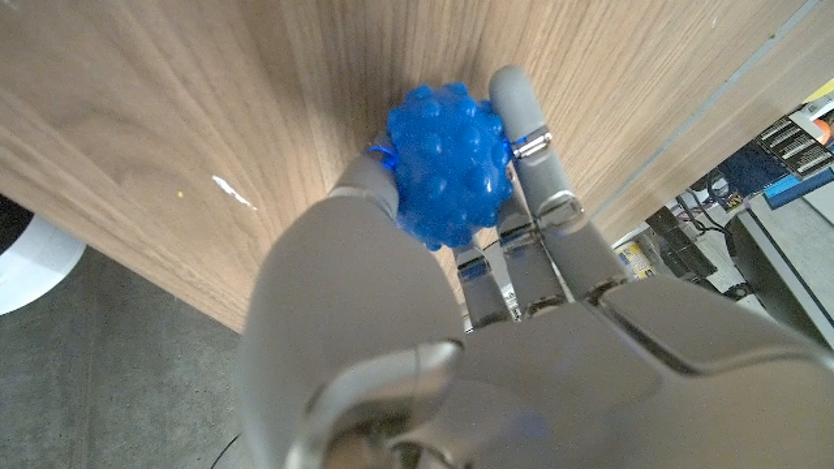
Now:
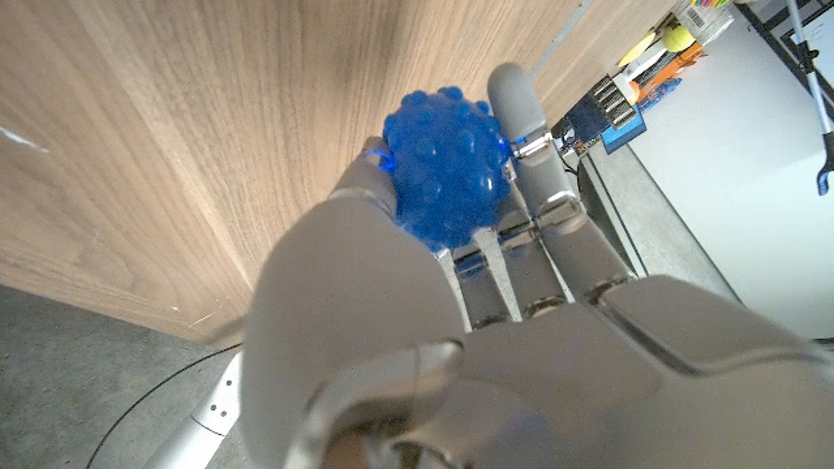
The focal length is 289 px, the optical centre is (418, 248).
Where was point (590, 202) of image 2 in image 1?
[754, 269]
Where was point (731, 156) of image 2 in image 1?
out of view
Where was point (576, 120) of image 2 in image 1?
[729, 169]
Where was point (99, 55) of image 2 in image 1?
[310, 131]
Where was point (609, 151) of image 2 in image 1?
[773, 206]
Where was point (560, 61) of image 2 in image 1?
[728, 104]
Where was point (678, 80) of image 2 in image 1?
out of view
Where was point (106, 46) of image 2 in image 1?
[316, 124]
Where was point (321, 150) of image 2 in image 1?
hidden
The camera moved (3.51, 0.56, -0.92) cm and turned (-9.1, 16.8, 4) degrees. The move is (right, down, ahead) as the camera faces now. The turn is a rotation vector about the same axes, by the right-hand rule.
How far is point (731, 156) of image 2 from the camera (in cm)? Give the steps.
Match in image 1: out of view, so can't triangulate
Depth by eye ≈ 164.6 cm
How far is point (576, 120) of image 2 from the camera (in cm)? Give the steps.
Match in image 1: (729, 169)
Lens distortion: small, but non-square pixels can throw off triangulation
Depth by eye ≈ 73.2 cm
